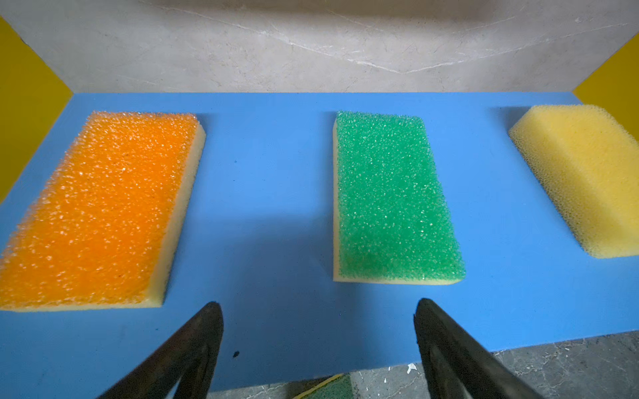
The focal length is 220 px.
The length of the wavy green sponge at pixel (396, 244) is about 11.3 cm.
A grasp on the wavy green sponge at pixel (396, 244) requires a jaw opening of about 6.8 cm.
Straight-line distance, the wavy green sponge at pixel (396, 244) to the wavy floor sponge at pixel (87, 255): 15.8 cm.
